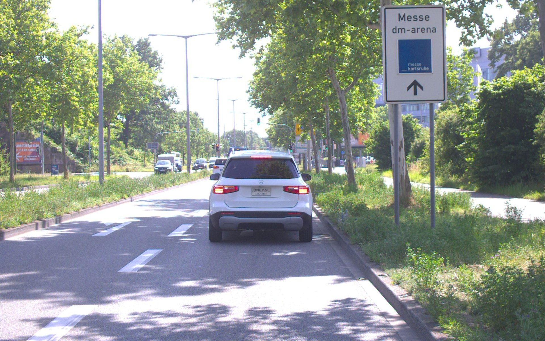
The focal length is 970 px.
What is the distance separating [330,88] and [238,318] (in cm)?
3619

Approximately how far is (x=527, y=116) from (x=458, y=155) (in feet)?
37.3

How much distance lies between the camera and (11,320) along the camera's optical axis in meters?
9.05

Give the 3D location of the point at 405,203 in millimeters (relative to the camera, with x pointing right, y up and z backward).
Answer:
(3497, -926, -25202)

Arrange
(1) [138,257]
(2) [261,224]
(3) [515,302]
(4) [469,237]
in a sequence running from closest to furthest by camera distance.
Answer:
(3) [515,302]
(4) [469,237]
(1) [138,257]
(2) [261,224]

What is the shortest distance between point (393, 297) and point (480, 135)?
3272 cm

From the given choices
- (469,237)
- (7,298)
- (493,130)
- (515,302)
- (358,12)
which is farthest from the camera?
(493,130)

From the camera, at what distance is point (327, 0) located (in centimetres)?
2646

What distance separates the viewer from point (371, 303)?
10.0 meters

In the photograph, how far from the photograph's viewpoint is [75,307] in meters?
9.83

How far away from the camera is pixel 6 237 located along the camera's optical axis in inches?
682

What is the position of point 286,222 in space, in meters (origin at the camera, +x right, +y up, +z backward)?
(0.26, -0.91, -16.13)

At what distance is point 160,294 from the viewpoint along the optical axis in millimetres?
10761

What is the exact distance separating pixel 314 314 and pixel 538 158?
31.8 metres

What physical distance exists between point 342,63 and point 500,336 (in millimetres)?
29659

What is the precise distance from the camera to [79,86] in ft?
183

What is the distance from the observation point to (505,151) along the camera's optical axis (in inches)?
1566

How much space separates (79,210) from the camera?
2396cm

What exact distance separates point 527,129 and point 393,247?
29356 millimetres

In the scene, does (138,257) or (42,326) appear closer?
(42,326)

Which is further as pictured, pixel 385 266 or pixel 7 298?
pixel 385 266

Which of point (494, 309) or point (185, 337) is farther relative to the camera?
point (185, 337)

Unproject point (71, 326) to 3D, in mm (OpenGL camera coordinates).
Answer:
(-1786, -1416, -8704)
